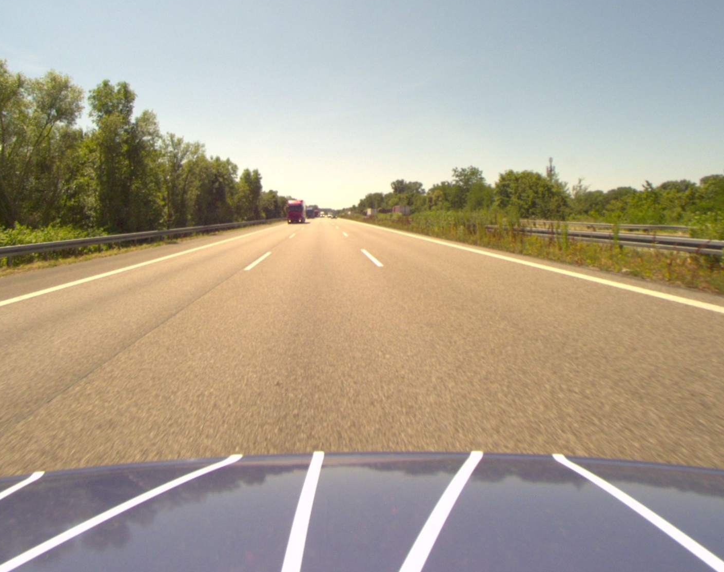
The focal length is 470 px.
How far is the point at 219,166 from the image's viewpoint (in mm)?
50794

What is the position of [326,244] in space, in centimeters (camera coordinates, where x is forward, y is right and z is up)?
(2333, -188, 213)

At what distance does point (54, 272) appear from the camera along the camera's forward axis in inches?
549

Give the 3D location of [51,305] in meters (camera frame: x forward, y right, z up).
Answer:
(8.78, -6.13, -0.39)

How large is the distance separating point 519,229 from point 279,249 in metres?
10.2

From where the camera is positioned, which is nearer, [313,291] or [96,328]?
[96,328]

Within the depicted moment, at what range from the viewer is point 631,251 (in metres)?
14.8

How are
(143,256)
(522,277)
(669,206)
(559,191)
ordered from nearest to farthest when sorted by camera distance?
(522,277)
(143,256)
(669,206)
(559,191)

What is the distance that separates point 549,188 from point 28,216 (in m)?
71.9

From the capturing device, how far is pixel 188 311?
811 cm

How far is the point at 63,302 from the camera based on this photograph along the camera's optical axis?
8983 mm

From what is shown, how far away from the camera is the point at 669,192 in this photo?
157 feet

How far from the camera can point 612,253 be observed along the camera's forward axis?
13389mm

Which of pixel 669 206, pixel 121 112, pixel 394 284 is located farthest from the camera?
pixel 669 206

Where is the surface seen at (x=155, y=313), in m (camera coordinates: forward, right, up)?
(8.03, -3.65, -0.46)

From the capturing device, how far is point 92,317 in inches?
301

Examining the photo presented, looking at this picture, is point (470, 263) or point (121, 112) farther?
point (121, 112)

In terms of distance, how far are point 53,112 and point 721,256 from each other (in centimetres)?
2933

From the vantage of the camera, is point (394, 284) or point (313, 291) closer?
point (313, 291)

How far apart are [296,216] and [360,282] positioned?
66.5 metres

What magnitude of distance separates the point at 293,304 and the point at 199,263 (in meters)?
8.25

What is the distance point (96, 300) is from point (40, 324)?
1.88 meters

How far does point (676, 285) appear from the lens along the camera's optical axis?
998 cm
